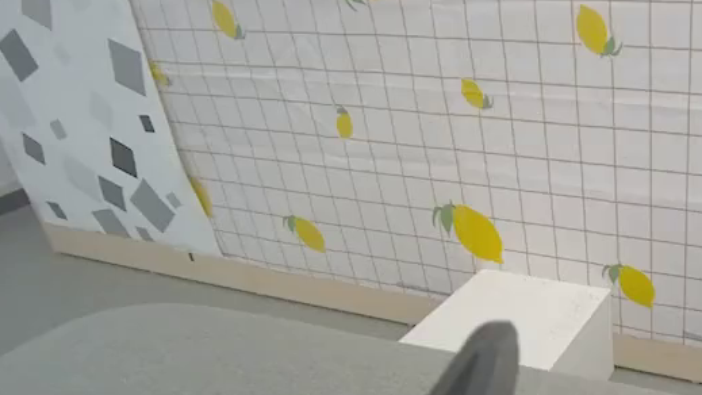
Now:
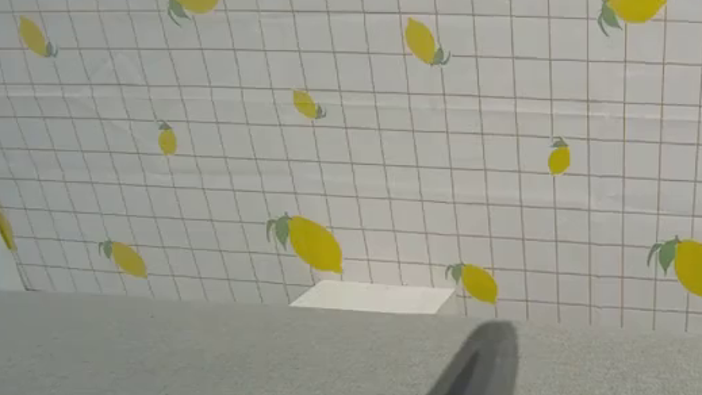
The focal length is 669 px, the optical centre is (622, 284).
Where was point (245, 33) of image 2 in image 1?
[416, 19]
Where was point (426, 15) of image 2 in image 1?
[600, 1]
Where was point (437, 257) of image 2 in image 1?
[595, 256]
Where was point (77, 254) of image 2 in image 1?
[264, 225]
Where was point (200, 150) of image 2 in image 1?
[372, 135]
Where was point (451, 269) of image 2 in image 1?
[608, 269]
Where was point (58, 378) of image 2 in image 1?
out of view
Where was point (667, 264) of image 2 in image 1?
out of view
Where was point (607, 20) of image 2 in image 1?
out of view
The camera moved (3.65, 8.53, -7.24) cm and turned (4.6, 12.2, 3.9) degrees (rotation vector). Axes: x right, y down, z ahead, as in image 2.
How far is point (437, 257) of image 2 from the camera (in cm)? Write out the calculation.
In image 1: (595, 256)
Lens distortion: small
Without the rotation = (595, 256) rotated by (-4.6, -12.2, -3.9) degrees = (449, 317)
Shift in y = 317 - 257 = 60 px
Pixels from centre = 317 - 284 = 33 px
Depth = (focal length · move down - pixels from centre · move ahead) / shift = (669 · 8.53 - 33 · (-7.24)) / 60 = (5706.57 - (-238.92)) / 60 = 5945.49 / 60 = 99.1 cm
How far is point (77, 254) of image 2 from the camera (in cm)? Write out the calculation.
In image 1: (264, 225)
Lens distortion: too large to triangulate
Depth ≈ 109.4 cm
